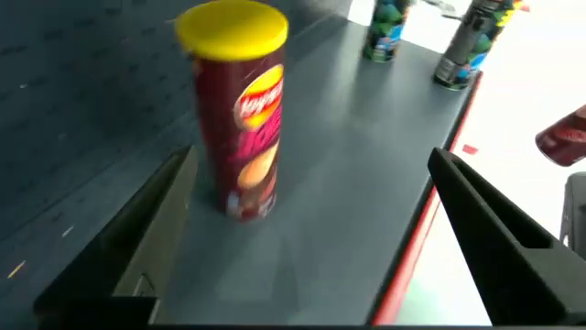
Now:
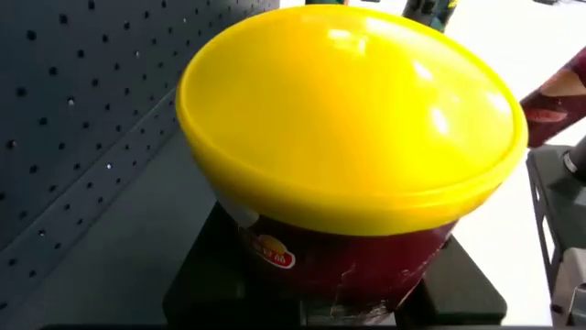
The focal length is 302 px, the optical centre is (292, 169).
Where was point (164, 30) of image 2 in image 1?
hidden
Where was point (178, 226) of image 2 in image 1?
hidden
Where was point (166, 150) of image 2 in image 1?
hidden
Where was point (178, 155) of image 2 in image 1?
hidden
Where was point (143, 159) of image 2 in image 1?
hidden
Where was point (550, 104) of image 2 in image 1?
[582, 125]
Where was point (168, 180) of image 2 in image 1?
hidden
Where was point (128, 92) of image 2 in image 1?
hidden
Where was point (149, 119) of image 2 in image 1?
hidden
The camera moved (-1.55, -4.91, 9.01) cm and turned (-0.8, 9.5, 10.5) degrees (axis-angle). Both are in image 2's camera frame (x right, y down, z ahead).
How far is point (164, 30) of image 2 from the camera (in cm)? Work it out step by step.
Match in image 1: hidden, so can't triangulate
Depth by eye ≈ 30.1 cm
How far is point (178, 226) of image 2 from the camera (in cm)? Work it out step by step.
Match in image 1: hidden, so can't triangulate
Depth by eye ≈ 28.6 cm
